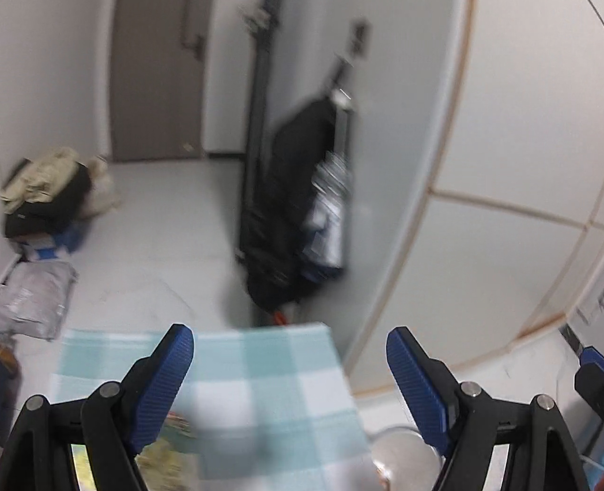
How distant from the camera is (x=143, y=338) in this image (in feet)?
1.218

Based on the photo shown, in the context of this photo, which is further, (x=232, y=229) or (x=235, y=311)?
(x=232, y=229)

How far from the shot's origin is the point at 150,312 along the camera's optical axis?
2.971 feet

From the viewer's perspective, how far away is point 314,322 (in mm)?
677

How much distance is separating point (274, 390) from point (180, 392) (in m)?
0.125

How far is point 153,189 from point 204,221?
0.581 m

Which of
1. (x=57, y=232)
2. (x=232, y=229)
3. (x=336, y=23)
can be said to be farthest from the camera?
(x=232, y=229)

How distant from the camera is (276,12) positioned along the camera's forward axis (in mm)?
686

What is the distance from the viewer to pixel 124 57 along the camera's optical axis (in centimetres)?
161.1

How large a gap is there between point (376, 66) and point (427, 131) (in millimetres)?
167

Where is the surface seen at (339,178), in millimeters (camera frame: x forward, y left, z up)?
(476, -63, 112)

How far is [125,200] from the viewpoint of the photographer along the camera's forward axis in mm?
1528

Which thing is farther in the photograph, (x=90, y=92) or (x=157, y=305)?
(x=90, y=92)

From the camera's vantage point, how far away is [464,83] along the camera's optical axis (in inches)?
10.17

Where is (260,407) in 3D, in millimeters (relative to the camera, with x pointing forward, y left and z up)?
(326, 50, -206)

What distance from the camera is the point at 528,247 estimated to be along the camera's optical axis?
18.88 inches

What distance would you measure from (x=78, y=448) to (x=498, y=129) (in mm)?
673

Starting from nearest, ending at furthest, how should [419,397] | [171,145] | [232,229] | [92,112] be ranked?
[419,397] → [232,229] → [92,112] → [171,145]

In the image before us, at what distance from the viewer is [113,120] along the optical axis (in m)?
1.878

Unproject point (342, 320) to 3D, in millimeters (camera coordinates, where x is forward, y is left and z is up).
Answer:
(532, -77, -142)

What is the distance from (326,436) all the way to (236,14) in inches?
98.61

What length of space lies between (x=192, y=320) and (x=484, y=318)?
89.0 centimetres
